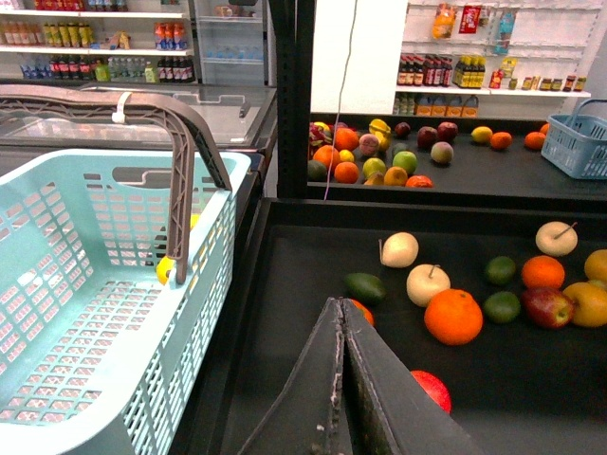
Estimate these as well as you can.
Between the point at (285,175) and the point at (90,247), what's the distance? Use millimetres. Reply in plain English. Close to 530 millimeters.
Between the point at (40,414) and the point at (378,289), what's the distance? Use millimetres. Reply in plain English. Close to 546 millimeters.
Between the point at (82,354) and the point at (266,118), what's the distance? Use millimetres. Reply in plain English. Close to 1055 millimeters.
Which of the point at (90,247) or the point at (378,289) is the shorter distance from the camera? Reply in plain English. That would be the point at (90,247).
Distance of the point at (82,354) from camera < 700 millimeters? Yes.
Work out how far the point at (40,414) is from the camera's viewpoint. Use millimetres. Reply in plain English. About 382 millimeters from the camera.
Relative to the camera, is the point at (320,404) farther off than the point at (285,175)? No.
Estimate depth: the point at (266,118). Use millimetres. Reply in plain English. 1338 millimeters from the camera.
